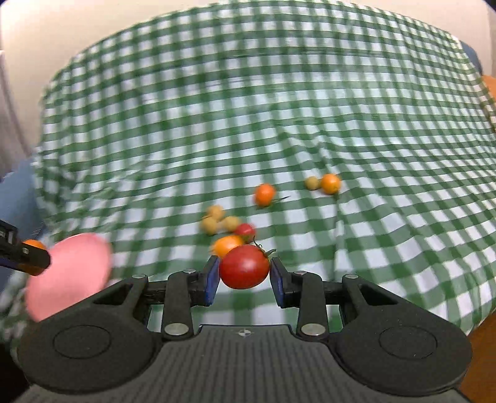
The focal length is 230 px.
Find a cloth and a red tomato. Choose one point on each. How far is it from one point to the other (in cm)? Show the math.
Cloth: at (186, 109), depth ≈ 57.9 cm
Red tomato: at (245, 266), depth ≈ 12.3 cm
Gap in the image plane ≈ 33.8 cm
Depth gap = 57.9 − 12.3 = 45.6 cm
Distance = √(gap in the image plane² + depth gap²) = √(33.8² + 45.6²) = 56.8 cm
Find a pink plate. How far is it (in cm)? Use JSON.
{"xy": [78, 272], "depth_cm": 31.4}
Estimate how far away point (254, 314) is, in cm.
24.1
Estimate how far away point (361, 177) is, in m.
0.404
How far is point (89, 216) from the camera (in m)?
0.438
